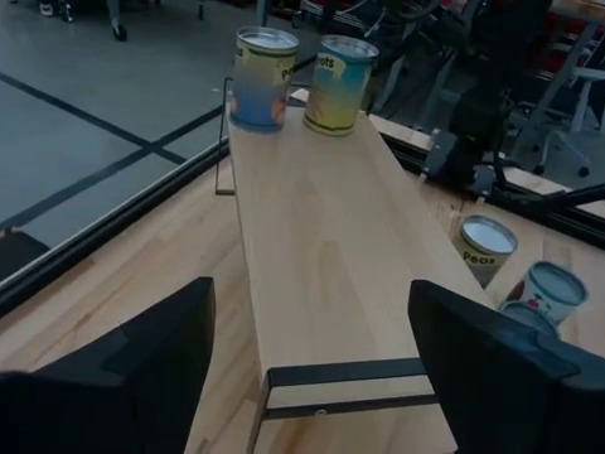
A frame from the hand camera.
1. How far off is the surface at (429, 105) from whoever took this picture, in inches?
about 112.3in
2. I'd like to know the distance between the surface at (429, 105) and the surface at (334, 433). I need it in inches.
about 110.6in
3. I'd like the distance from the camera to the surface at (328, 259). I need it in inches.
about 13.3in
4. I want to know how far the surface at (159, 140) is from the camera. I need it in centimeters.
about 219.3cm
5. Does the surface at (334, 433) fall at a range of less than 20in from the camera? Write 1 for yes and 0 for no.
1
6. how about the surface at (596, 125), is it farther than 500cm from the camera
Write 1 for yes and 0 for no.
0
